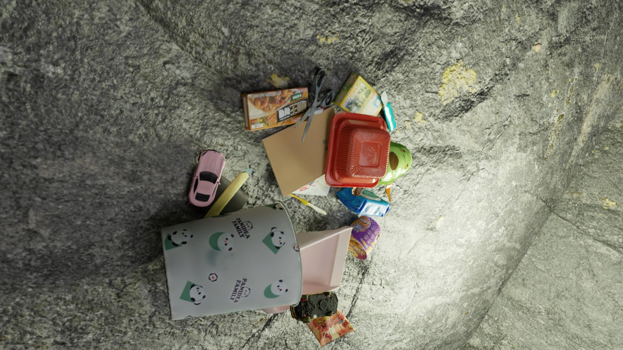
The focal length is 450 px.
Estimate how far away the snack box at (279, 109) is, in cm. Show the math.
Opposite edges: (243, 112), (308, 105)
True size across the view: about 13.9 cm
Size in the image = sqrt((308 - 243)^2 + (112 - 105)^2) = 65 px
Distance = focal length * true size / size in the image = 450 * 13.9 / 65 = 96.2 cm
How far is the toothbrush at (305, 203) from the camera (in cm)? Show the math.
Opposite edges: (290, 194), (326, 214)
True size across the view: about 11.0 cm
Size in the image = sqrt((326 - 290)^2 + (214 - 194)^2) = 41 px
Distance = focal length * true size / size in the image = 450 * 11.0 / 41 = 120.7 cm
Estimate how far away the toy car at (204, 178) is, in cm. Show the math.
Opposite edges: (214, 150), (198, 207)
True size across the view: about 12.2 cm
Size in the image = sqrt((214 - 198)^2 + (207 - 150)^2) = 59 px
Distance = focal length * true size / size in the image = 450 * 12.2 / 59 = 93.1 cm
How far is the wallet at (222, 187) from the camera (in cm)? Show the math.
Opposite edges: (188, 206), (239, 186)
True size across the view: about 12.2 cm
Size in the image = sqrt((239 - 188)^2 + (206 - 186)^2) = 55 px
Distance = focal length * true size / size in the image = 450 * 12.2 / 55 = 99.8 cm
